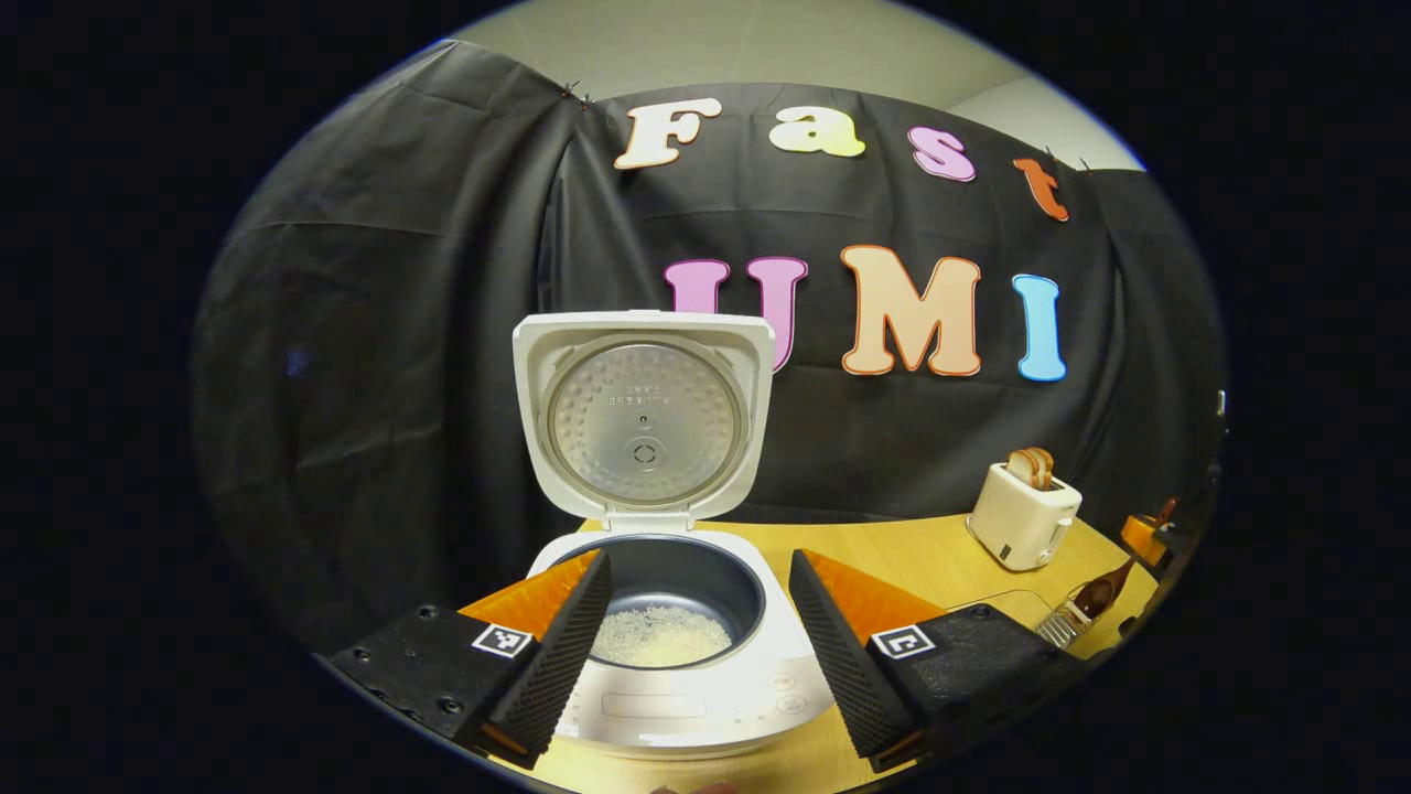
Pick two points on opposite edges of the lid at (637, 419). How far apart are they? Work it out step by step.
True size: about 22.3 cm
Opposite edges: (521, 419), (765, 419)
Size in pixels = 765 - 521 = 244 px
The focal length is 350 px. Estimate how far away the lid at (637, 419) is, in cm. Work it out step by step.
Distance from the camera = focal length * true size / size in pixels = 350 * 22.3 / 244 = 32.0 cm
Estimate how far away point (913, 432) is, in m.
0.643
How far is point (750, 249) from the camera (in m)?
0.642
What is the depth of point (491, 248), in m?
0.545
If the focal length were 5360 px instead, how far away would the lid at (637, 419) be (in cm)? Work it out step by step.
Distance from the camera = focal length * true size / size in pixels = 5360 * 22.3 / 244 = 489.9 cm
